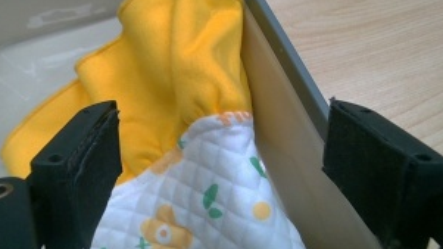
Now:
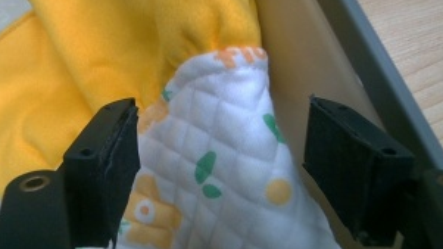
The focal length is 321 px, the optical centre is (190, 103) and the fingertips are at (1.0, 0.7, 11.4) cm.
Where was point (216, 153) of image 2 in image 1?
[218, 185]
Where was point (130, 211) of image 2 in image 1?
[150, 234]
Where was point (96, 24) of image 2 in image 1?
[126, 90]
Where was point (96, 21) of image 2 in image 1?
[126, 88]
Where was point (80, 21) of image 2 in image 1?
[114, 88]
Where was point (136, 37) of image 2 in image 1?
[157, 101]
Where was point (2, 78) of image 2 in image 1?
[50, 131]
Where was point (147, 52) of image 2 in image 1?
[166, 111]
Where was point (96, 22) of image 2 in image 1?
[126, 89]
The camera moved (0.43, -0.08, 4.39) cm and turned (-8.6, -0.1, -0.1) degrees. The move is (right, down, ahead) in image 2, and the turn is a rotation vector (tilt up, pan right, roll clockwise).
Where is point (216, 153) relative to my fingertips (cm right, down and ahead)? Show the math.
In image 1: (218, 185)
Lens distortion: small
Corrected for the turn = (218, 185) rotated by (8.6, 0.1, 0.1) degrees = (218, 135)
Disparity in y = 135 − 153 = -18 px
Pixels from centre = 135 − 103 = 32 px
Depth = (focal length × move down − pixels from centre × move ahead) / disparity = (321 × (-0.08) − 32 × 4.39) / (-18) = (-25.68 − 140.48) / (-18) = -166.16 / (-18) = 9.2 cm
Right of the camera = (x − centre x) × depth / focal length = (216 − 190) × 9.2 / 321 = 0.7 cm
Down from the camera = (y − centre y) × depth / focal length = (153 − 103) × 9.2 / 321 = 1.4 cm
Offset = (right, down, depth) − fingertips = (0.7, 1.4, 9.2) − (1.0, 0.7, 11.4) = (-0.3, 0.7, -2.2) cm
Would closing now pinch that exact spot? yes
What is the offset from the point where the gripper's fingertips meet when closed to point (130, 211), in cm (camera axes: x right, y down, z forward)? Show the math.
In image 1: (150, 234)
Lens distortion: small
Corrected for the turn = (150, 234) rotated by (8.6, 0.1, 0.1) degrees = (152, 181)
Disparity in y = 181 − 211 = -30 px
Pixels from centre = 181 − 103 = 78 px
Depth = (focal length × move down − pixels from centre × move ahead) / disparity = (321 × (-0.08) − 78 × 4.39) / (-30) = (-25.68 − 342.42) / (-30) = -368.1 / (-30) = 12.3 cm
Right of the camera = (x − centre x) × depth / focal length = (130 − 190) × 12.3 / 321 = -2.3 cm
Down from the camera = (y − centre y) × depth / focal length = (211 − 103) × 12.3 / 321 = 4.1 cm
Offset = (right, down, depth) − fingertips = (-2.3, 4.1, 12.3) − (1.0, 0.7, 11.4) = (-3.3, 3.4, 0.9) cm
Would closing now pinch that exact spot? no
